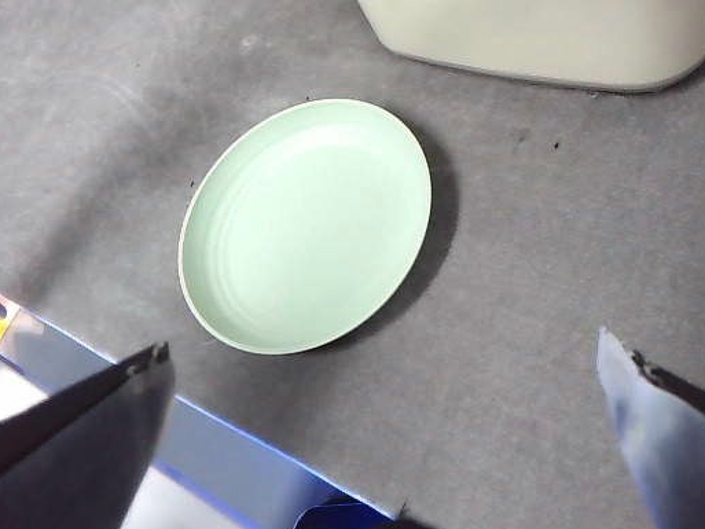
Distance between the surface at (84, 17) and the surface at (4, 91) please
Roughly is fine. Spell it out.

one hundred nineteen millimetres

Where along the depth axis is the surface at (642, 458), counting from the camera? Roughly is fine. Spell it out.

one hundred fifteen millimetres

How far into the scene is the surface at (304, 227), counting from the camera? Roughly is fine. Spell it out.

four hundred fifty-six millimetres

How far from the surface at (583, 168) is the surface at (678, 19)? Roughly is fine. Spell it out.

one hundred millimetres

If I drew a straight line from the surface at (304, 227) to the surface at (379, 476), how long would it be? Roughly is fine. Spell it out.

one hundred eighty-two millimetres

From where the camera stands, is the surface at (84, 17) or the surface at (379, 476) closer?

the surface at (379, 476)

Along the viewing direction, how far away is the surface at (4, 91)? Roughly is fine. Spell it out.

seven hundred four millimetres

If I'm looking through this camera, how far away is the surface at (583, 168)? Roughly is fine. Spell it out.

three hundred eighty-six millimetres

